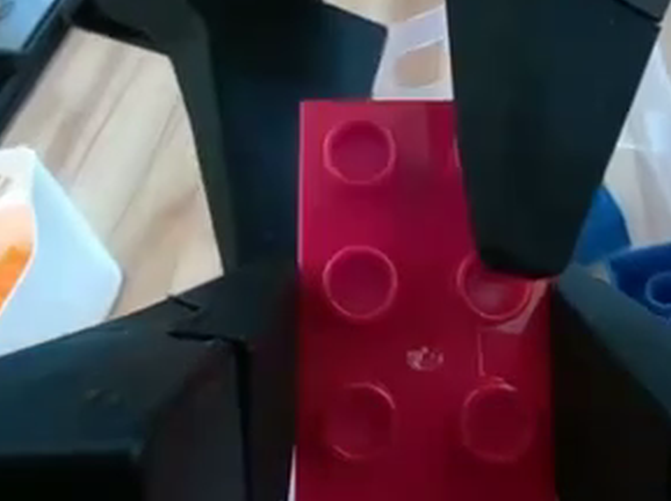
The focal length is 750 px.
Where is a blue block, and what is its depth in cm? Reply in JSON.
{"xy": [665, 274], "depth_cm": 23.3}
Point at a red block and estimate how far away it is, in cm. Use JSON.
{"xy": [421, 400], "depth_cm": 9.0}
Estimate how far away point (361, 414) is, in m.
0.090
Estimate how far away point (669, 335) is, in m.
0.078
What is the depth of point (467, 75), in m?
0.088
